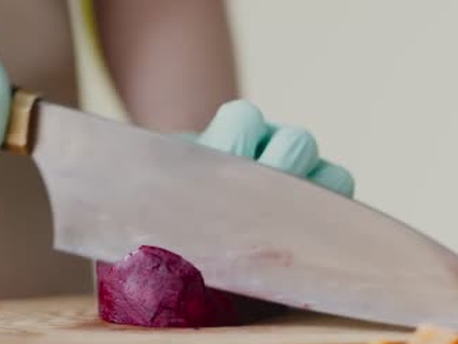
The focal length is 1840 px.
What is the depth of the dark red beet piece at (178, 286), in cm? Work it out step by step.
Edges: (98, 307), (286, 307)
Real size ≈ 7.0 cm
Size in the image = 286 - 98 = 188 px
Distance from the camera = focal length × real size / size in the image = 1840 × 7.0 / 188 = 68.5 cm
